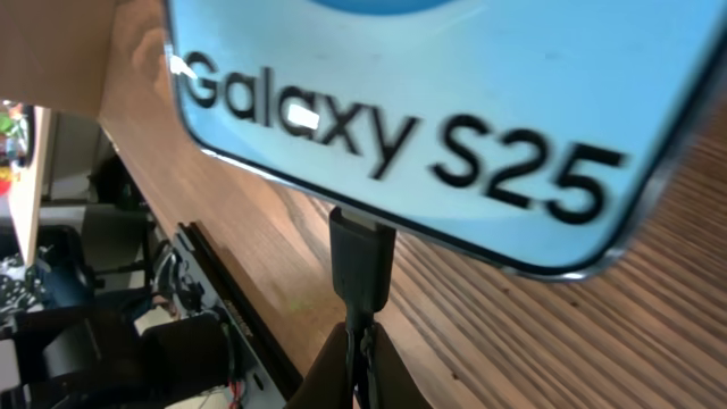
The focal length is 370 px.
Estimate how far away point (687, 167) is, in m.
0.145
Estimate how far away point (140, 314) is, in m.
2.034
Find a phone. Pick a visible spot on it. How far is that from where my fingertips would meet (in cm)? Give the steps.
Where the fingertips would meet: at (359, 338), depth ≈ 9.5 cm
Phone: at (481, 119), depth ≈ 4.0 cm
Forward = object depth - fingertip depth = 4.0 - 9.5 = -5.5 cm
Right of the fingertips ≈ 1.3 cm
Down from the fingertips ≈ -4.4 cm
Distance = √(forward² + right² + down²) = √((-5.5)² + 1.3² + (-4.4)²) = 7.2 cm
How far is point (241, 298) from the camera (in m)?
0.345
